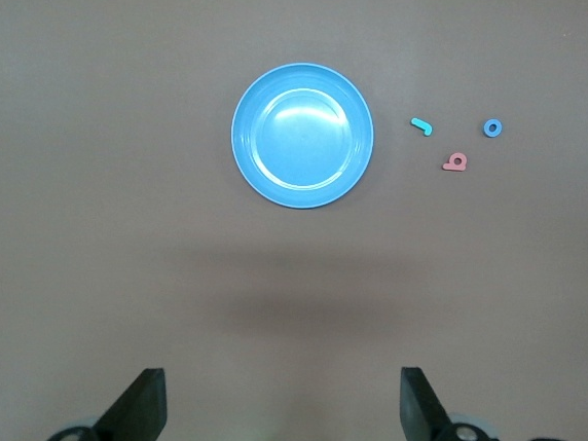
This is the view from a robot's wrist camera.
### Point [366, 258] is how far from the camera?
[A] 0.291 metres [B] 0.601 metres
[B] 0.601 metres

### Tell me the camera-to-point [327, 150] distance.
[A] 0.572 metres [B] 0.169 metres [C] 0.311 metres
[A] 0.572 metres

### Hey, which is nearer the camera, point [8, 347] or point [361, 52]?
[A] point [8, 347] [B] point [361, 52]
[B] point [361, 52]

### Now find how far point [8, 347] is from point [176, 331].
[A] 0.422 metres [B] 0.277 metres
[B] 0.277 metres

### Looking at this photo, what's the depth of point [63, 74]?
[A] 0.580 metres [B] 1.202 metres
[A] 0.580 metres

